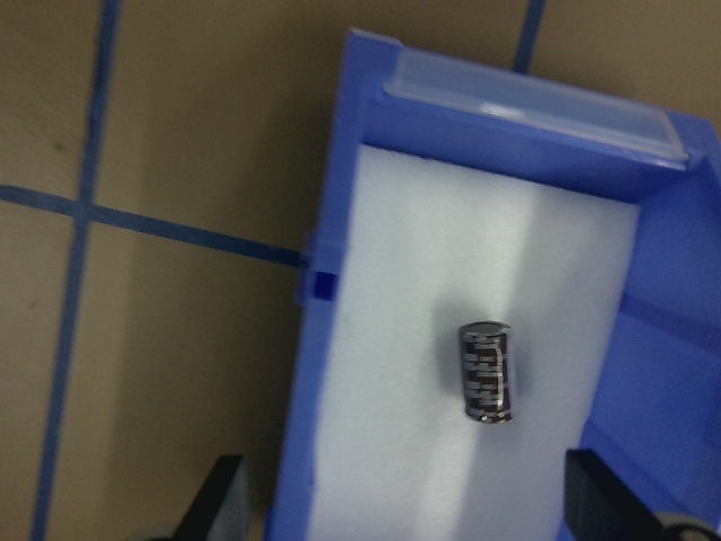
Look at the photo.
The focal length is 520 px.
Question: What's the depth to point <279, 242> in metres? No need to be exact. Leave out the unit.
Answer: 0.30

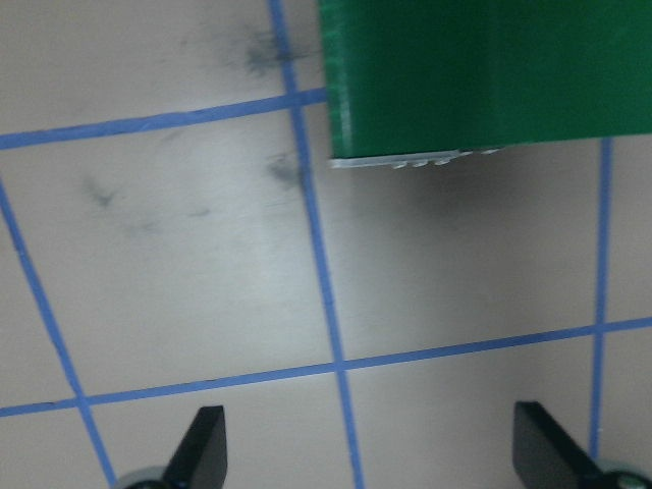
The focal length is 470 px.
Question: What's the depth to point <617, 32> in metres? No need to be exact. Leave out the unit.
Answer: 0.29

